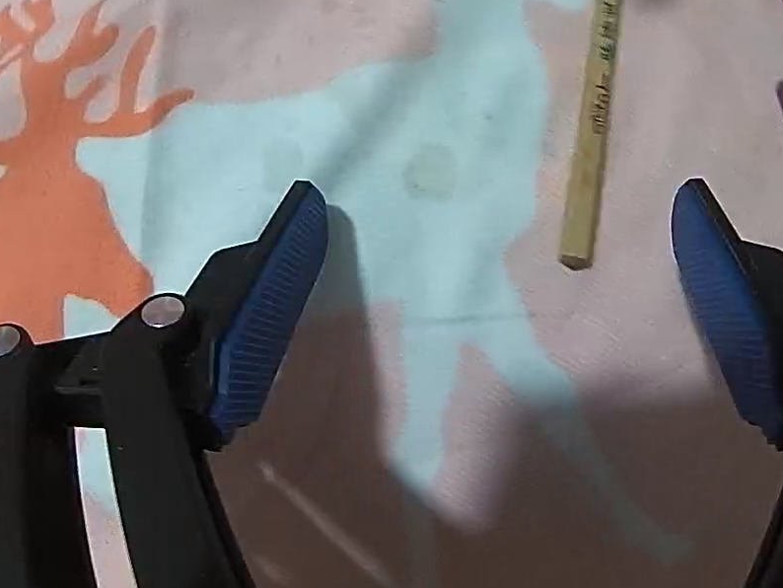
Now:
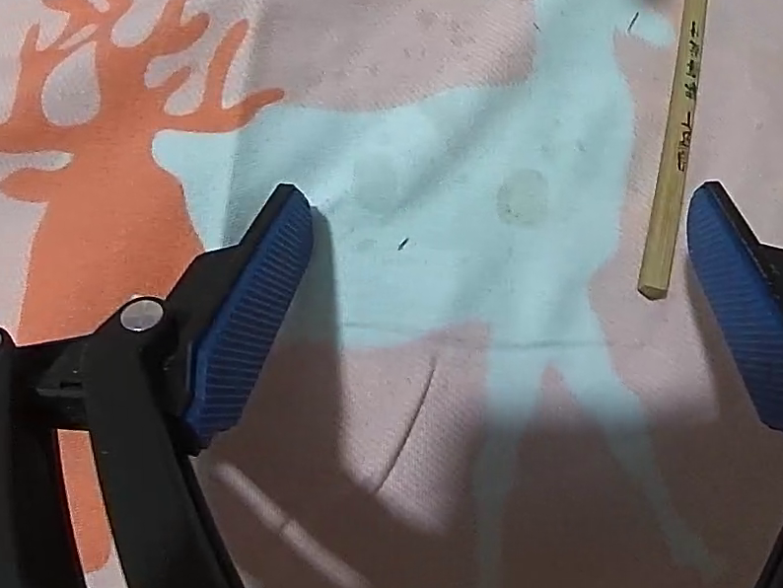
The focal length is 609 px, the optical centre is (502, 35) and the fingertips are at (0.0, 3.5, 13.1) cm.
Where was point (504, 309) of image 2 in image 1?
[417, 285]
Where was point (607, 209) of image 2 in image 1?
[522, 177]
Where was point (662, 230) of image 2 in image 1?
[580, 195]
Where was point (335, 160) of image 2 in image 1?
[244, 150]
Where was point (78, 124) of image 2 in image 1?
[9, 139]
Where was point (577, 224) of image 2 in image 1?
[489, 194]
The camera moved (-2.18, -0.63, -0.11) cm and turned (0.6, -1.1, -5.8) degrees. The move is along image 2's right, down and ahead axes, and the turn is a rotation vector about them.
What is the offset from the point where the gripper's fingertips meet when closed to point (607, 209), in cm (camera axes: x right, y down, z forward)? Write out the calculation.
Match in image 1: (522, 177)
Lens distortion: small
With the camera's turn undone = (522, 177) rotated by (-0.6, 1.1, 5.8) degrees = (519, 186)
Disparity in x = 519 - 607 = -88 px
Pixels from centre = 519 - 502 = 17 px
Depth = (focal length * move right - pixels from centre * move ahead) / disparity = (609 * (-2.18) - 17 * (-0.11)) / (-88) = (-1327.62 - (-1.87)) / (-88) = -1325.75 / (-88) = 15.1 cm
Right of the camera: about 2.7 cm
Down from the camera: about 4.5 cm
Offset = (right, down, depth) - fingertips = (2.7, 4.5, 15.1) - (0.0, 3.5, 13.1) = (2.7, 1.0, 2.0) cm
Between the fingers? no
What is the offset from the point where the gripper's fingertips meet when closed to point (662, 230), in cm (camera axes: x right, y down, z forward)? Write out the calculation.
Match in image 1: (580, 195)
Lens distortion: too large to triangulate
Depth: about 14.2 cm
Right of the camera: about 4.0 cm
Down from the camera: about 4.8 cm
Offset = (right, down, depth) - fingertips = (4.0, 4.8, 14.2) - (0.0, 3.5, 13.1) = (4.0, 1.3, 1.1) cm
Between the fingers? maybe
